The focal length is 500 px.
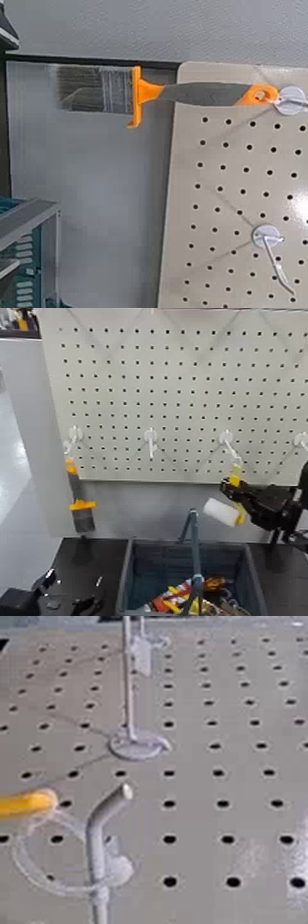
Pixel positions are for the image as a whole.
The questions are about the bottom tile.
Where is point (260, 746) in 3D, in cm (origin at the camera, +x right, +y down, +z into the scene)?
(6.7, -1.4, 32.7)

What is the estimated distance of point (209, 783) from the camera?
0.957 feet

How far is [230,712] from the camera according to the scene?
1.184 ft

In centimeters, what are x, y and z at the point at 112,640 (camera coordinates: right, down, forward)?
(-4.0, -12.1, 48.1)

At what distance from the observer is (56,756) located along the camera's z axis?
12.59 inches

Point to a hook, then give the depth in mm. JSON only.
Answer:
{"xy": [103, 894], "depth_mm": 145}

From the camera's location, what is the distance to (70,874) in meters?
0.234

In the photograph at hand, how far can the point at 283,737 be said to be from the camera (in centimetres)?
33.2

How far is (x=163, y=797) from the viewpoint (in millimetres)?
282

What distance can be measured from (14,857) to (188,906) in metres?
0.089

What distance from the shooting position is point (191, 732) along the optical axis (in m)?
0.339

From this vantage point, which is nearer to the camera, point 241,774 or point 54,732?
point 241,774

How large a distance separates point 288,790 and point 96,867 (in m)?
0.175

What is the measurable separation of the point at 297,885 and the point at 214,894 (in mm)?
39

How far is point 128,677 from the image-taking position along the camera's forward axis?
11.64 inches

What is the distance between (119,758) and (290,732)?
11.2cm

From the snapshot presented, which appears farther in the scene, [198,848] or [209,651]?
[209,651]

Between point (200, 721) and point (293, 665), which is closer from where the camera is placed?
point (200, 721)
